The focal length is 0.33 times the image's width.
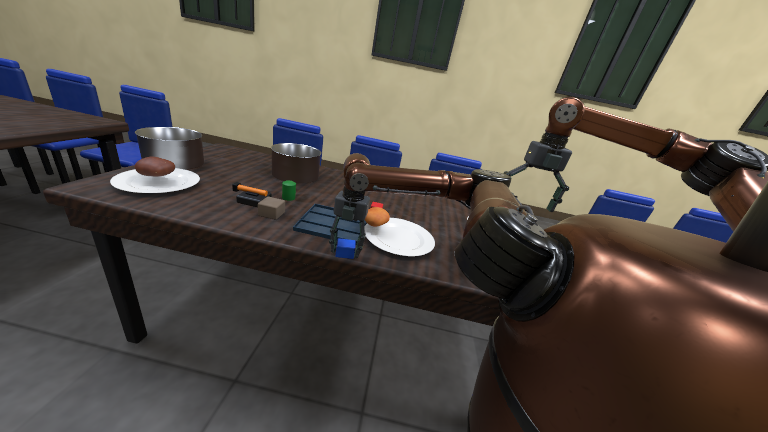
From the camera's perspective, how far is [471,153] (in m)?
3.785

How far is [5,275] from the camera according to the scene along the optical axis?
1520 mm

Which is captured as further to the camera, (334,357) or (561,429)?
(334,357)

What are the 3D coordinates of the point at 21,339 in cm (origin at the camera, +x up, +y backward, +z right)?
(-56.1, -124.3, -164.5)

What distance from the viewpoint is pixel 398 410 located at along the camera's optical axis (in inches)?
50.03

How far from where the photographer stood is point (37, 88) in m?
4.217

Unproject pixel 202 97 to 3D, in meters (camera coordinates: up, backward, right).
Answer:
(1.706, -3.945, -2.613)

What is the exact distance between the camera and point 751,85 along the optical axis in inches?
121.40

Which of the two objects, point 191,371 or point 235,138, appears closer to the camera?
point 191,371

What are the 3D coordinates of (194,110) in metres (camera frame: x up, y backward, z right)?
(1.556, -4.040, -2.795)

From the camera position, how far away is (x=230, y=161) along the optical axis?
1479 mm

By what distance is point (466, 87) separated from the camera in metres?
3.458

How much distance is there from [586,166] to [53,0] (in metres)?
7.460

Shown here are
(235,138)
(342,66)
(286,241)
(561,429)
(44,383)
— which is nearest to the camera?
(561,429)

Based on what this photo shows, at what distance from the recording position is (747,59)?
2.995 metres

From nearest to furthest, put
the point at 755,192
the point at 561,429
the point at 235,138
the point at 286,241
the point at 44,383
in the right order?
1. the point at 561,429
2. the point at 755,192
3. the point at 286,241
4. the point at 44,383
5. the point at 235,138

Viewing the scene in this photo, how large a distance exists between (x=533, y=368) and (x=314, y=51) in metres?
4.060

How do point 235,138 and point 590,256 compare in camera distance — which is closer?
point 590,256

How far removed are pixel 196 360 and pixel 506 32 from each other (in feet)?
13.417

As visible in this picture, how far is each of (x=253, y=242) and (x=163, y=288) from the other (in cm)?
120.1

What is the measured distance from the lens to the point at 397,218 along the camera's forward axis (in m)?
1.191

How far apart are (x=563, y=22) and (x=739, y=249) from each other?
388.7 cm

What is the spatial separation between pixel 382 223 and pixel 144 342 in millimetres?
1337
